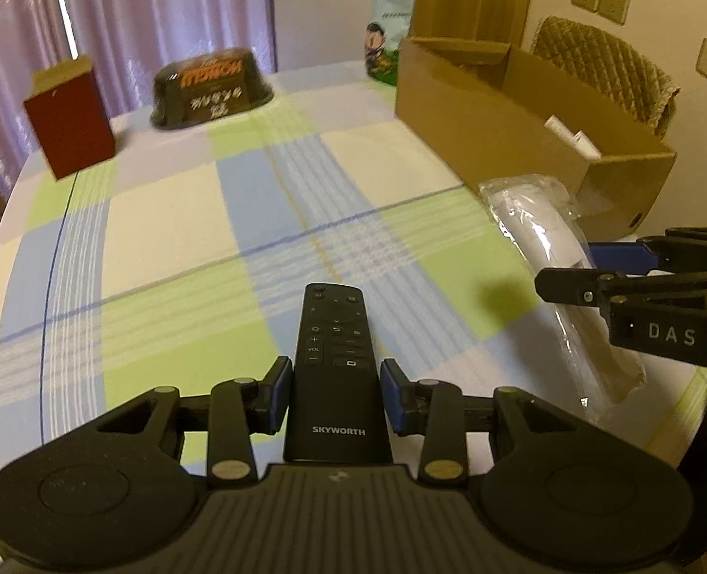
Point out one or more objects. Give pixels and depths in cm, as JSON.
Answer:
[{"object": "cardboard box", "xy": [516, 128], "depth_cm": 29.0}, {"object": "green snack bag", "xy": [388, 20], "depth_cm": 49.7}, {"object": "black Skyworth remote", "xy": [337, 356], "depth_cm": 16.2}, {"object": "quilted chair", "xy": [604, 64], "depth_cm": 58.4}]

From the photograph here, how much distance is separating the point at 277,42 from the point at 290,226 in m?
1.303

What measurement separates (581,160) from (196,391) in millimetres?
344

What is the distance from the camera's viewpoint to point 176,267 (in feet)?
1.027

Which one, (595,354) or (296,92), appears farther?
(296,92)

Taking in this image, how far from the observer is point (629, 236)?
369mm

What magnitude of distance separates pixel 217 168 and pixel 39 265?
0.253 meters

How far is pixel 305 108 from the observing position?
51.7 cm

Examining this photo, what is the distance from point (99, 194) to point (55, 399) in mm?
281

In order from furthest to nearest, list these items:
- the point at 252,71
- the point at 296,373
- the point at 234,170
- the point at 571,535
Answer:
the point at 252,71, the point at 234,170, the point at 296,373, the point at 571,535

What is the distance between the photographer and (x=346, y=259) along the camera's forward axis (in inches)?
12.92

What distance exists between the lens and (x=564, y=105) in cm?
42.0

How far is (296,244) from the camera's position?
13.24 inches

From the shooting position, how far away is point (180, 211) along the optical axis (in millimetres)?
361

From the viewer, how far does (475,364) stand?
0.264 metres

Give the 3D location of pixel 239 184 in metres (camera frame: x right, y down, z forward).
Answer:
(-0.130, -0.118, 0.392)

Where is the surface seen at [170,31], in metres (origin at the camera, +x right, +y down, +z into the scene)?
(-0.706, -0.999, 1.026)

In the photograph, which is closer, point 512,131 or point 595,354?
point 595,354
